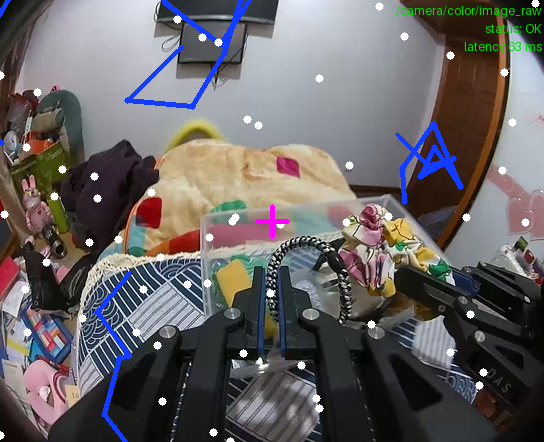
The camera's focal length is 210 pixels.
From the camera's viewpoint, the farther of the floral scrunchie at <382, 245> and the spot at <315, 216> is the spot at <315, 216>.
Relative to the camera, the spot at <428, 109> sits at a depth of 151.3 cm.
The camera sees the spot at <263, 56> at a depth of 104.0 cm.
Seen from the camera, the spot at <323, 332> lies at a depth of 6.6 cm.
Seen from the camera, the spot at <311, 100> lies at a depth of 130.3 cm.
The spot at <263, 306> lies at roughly 8.4 cm from the camera.
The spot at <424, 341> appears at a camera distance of 17.3 cm.
